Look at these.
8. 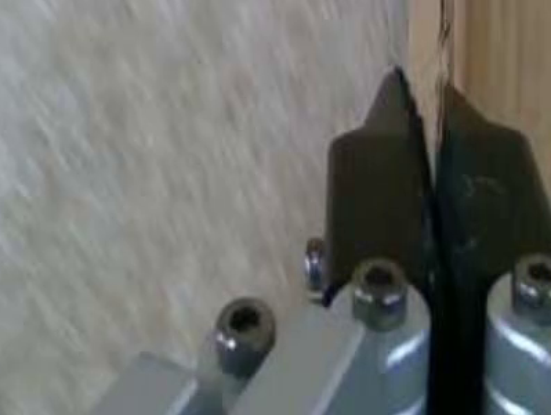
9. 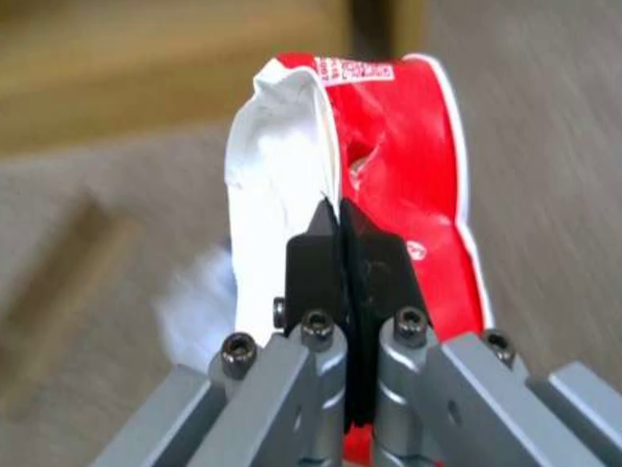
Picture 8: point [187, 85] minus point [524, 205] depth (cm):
15.2
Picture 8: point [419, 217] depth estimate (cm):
10.5
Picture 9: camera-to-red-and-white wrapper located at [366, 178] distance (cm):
16.2
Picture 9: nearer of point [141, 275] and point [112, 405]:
point [112, 405]
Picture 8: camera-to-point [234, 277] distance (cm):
22.9
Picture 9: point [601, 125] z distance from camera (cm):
50.0
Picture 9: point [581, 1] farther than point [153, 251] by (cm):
15.8
